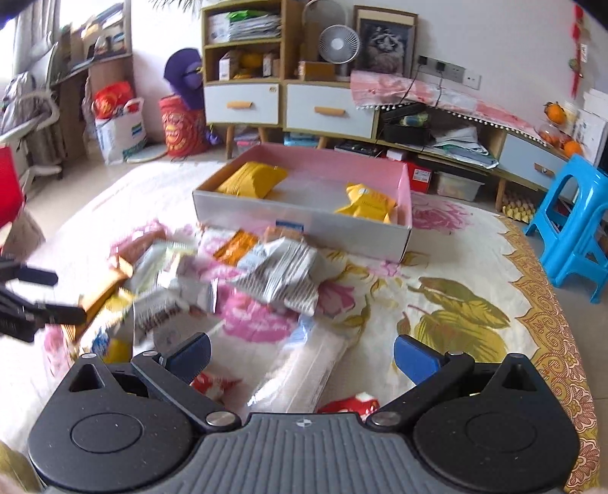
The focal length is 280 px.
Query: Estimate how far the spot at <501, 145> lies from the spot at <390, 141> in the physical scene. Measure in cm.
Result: roughly 48.1 centimeters
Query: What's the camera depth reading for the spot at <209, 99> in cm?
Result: Its depth is about 107.4 centimeters.
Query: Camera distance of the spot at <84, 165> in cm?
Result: Estimated at 145.5 centimeters.
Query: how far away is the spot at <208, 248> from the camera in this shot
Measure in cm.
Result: It's about 31.1 centimeters away.
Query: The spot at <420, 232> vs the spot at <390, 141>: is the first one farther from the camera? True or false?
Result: False
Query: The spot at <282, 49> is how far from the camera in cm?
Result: I'd estimate 87.7 centimeters.
